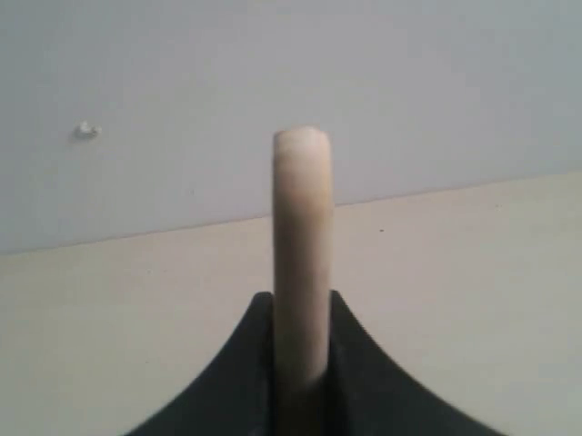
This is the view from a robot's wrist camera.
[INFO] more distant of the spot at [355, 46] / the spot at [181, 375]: the spot at [355, 46]
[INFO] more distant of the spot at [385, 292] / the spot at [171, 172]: the spot at [171, 172]
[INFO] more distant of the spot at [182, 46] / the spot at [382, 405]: the spot at [182, 46]
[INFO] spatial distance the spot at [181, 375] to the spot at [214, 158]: 230 millimetres
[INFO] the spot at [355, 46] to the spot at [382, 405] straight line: 395 millimetres
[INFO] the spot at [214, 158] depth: 470 millimetres
